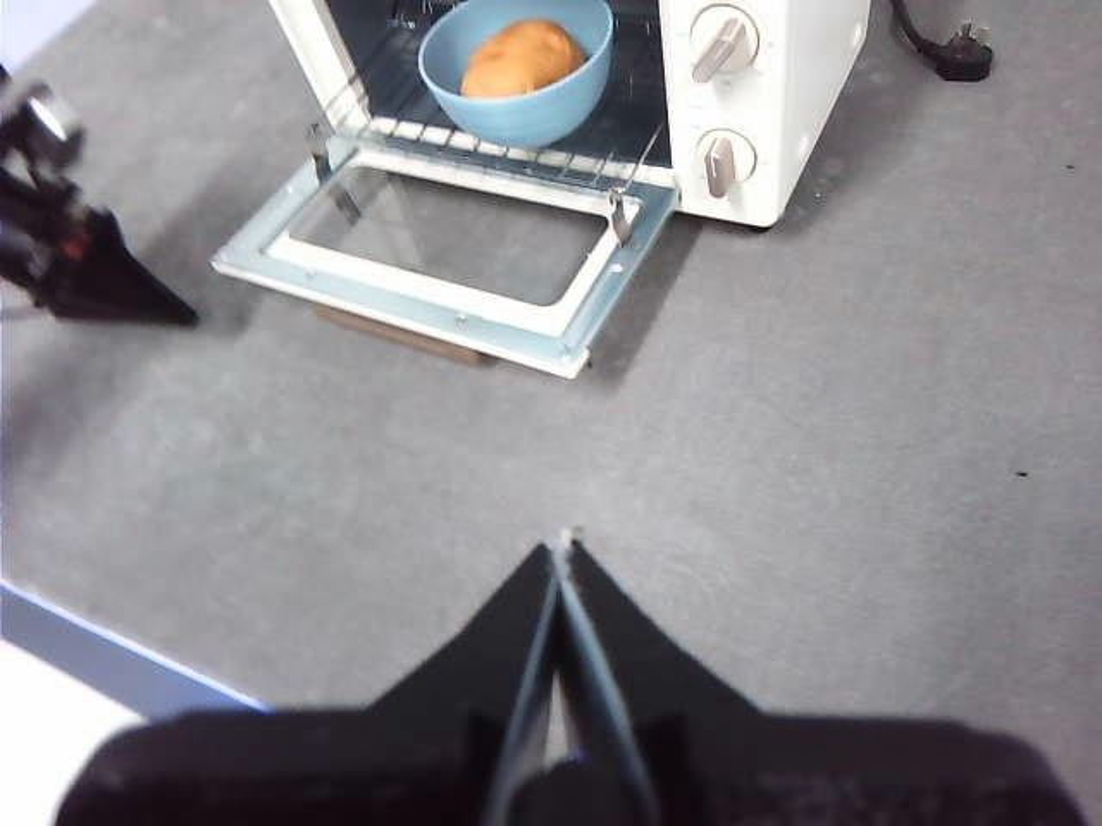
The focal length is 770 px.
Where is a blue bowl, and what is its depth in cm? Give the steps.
Pixel: (529, 121)
Edges: (420, 73), (608, 73)
Size in the image = 608 - 420 = 188 px
True size ≈ 11.3 cm
Distance from the camera = focal length · true size / size in the image = 770 · 11.3 / 188 = 46.3 cm
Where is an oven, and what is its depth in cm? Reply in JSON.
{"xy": [415, 224], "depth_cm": 60.8}
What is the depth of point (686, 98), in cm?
44.7
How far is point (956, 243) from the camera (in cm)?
50.2
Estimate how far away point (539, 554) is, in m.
0.122
